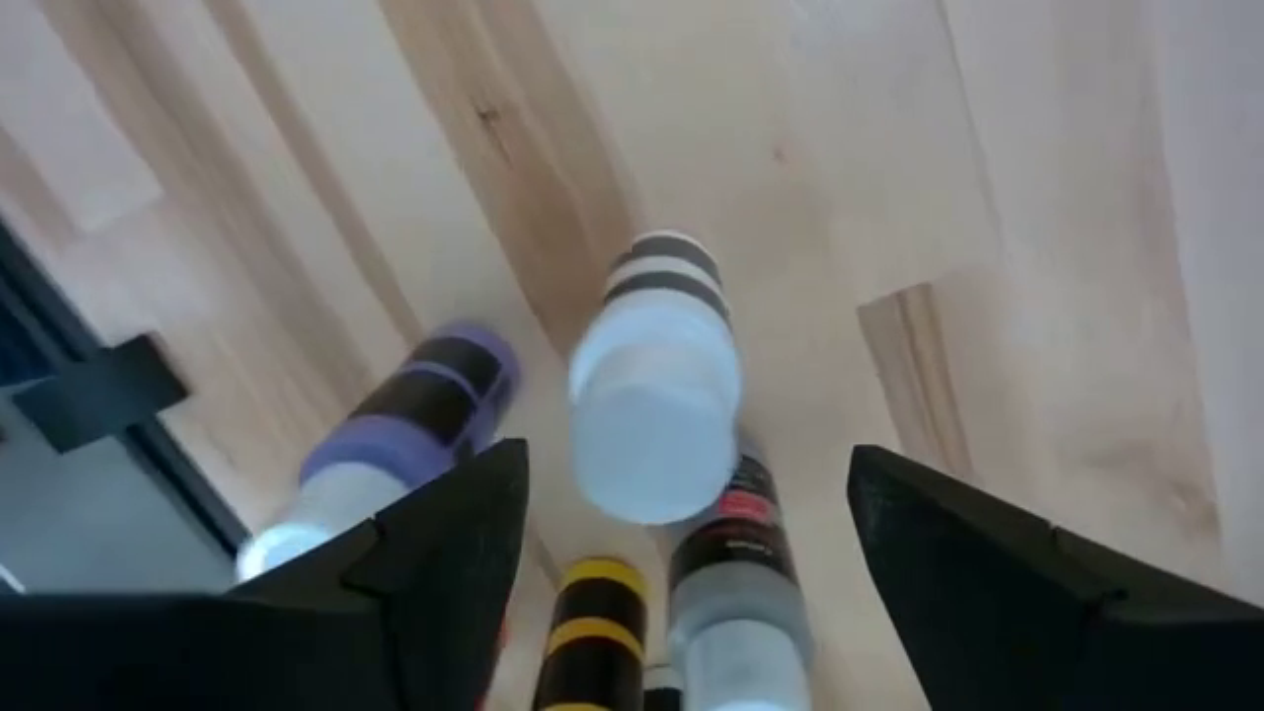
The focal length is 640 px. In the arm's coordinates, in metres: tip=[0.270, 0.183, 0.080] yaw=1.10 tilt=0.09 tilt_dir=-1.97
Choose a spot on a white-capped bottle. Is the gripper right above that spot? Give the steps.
White-capped bottle: at (654, 405)
Where the gripper would land: (696, 467)
Offset right in the image: about -0.007 m
Offset up in the image: about 0.013 m
Image right, in the arm's axes = (cos(yaw), sin(yaw)) = (cos(1.10), sin(1.10)) = (0.454, 0.891)
Image up, in the arm's axes = (-sin(yaw), cos(yaw)) = (-0.891, 0.454)
Move = offset right * image right + offset up * image up = -0.007 * (0.454, 0.891) + 0.013 * (-0.891, 0.454) = (-0.015, 0.000) m
Goal = tip + move = (0.270, 0.183) + (-0.015, 0.000) = (0.255, 0.183) m
Distance to move = sqrt((-0.015)^2 + 0.000^2) = 0.015 m
Lined up (within 0.02 m)? 0.015 < 0.02, so yes
